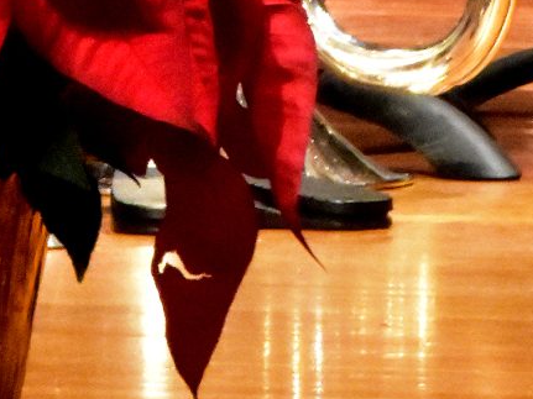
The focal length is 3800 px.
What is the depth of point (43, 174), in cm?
178.1
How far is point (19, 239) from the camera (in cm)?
184.3
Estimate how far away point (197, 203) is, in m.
1.807
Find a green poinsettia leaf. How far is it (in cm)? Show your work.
Location: (40, 145)
Opposite edges: (0, 51), (84, 273)
Size in the image = √((84 − 0)² + (273 − 51)²) = 237 px
True size ≈ 11.1 cm
Distance from the camera = focal length × true size ÷ size in the image = 3800 × 11.1 ÷ 237 = 178.0 cm
